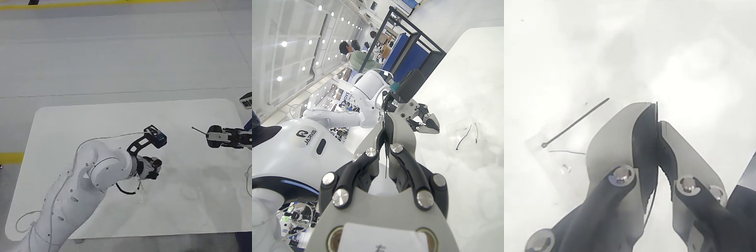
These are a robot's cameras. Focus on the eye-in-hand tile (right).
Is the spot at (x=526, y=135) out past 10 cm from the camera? Yes.
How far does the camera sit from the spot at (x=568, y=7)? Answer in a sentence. The camera sees the spot at (x=568, y=7) at a depth of 27.0 cm.
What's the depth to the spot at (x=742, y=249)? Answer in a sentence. The spot at (x=742, y=249) is at a depth of 6.3 cm.
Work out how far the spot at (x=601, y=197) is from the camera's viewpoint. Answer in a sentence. Looking through the camera, the spot at (x=601, y=197) is about 8.5 cm away.
